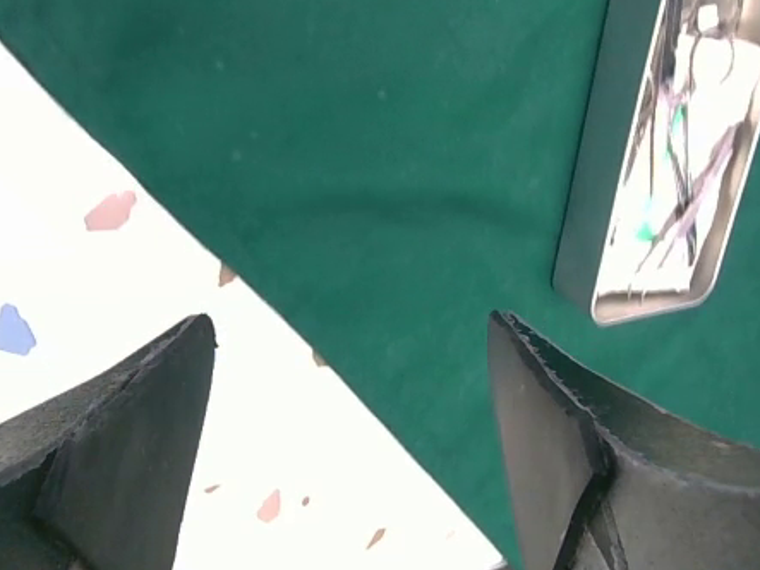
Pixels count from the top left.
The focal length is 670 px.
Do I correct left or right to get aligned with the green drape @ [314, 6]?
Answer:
Left.
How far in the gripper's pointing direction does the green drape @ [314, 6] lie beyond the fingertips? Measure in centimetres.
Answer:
Approximately 12.3 centimetres.
